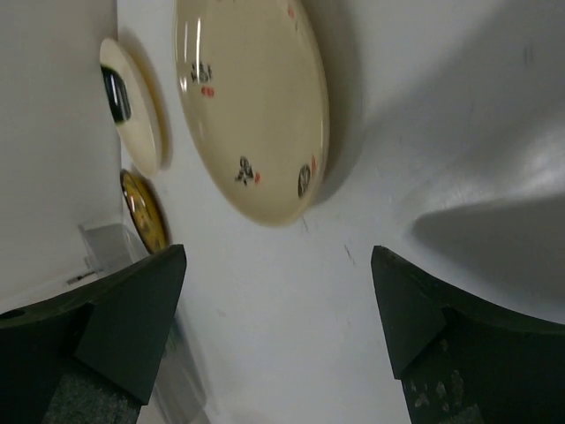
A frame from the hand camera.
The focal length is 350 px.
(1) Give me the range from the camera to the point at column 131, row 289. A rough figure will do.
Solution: About 10 centimetres from the camera.
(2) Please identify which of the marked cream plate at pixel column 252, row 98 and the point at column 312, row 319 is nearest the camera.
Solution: The marked cream plate at pixel column 252, row 98 is nearer the lens.
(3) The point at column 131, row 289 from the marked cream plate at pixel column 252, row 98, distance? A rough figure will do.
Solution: My estimate is 14 centimetres.
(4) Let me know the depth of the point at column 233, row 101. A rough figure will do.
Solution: I'd say 22 centimetres.
